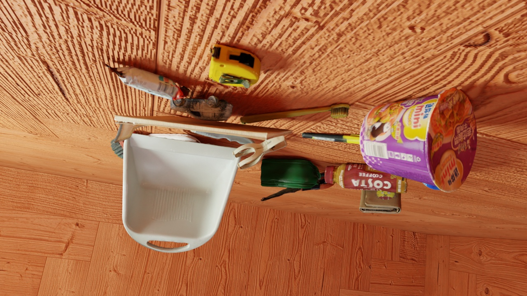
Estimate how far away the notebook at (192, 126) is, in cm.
54.2
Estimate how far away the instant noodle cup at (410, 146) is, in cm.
44.4
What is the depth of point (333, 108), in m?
0.547
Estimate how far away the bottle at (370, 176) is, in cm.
83.3
